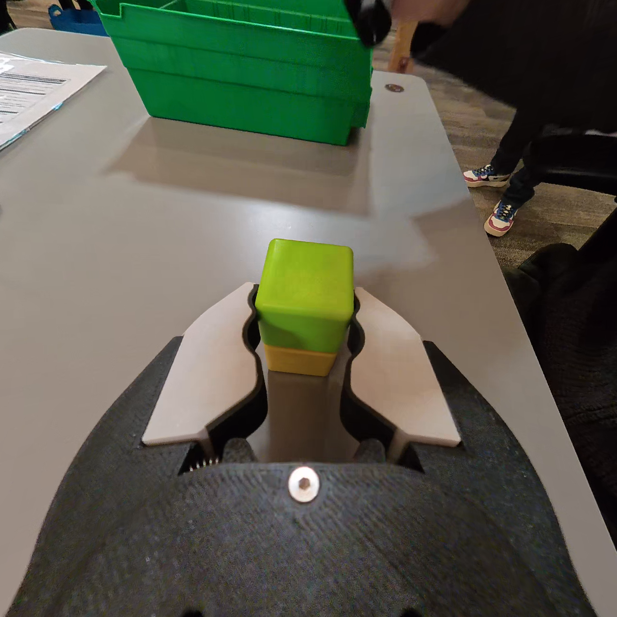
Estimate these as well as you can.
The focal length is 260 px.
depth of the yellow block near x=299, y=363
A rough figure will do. 153 mm
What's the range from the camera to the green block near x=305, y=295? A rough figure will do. 109 mm
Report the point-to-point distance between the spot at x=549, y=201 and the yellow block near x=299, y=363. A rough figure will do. 2127 mm
